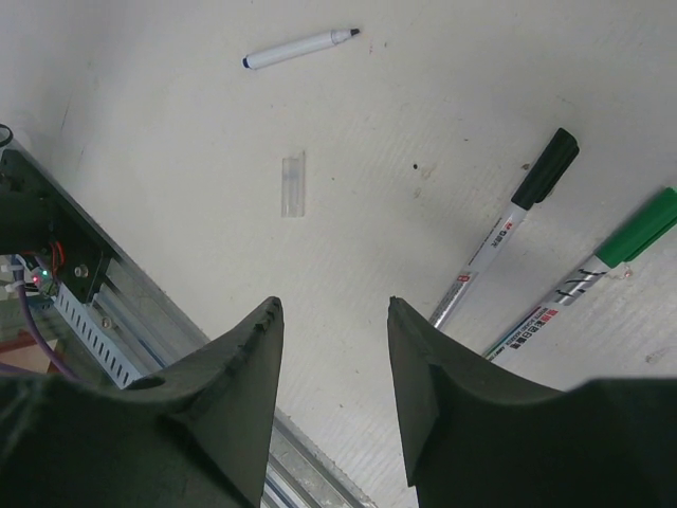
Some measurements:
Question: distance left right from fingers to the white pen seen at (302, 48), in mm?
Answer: left 24 millimeters

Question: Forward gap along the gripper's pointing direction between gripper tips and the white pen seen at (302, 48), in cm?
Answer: 19 centimeters

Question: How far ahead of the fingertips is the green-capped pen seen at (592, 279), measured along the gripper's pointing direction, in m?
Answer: 0.04 meters

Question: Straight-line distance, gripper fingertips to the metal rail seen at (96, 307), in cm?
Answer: 35 centimeters

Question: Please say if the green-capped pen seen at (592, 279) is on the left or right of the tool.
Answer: right

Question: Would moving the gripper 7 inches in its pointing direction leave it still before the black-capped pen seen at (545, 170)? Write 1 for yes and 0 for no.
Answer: 0

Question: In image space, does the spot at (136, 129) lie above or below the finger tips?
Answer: above

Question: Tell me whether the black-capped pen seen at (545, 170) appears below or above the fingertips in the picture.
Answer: above

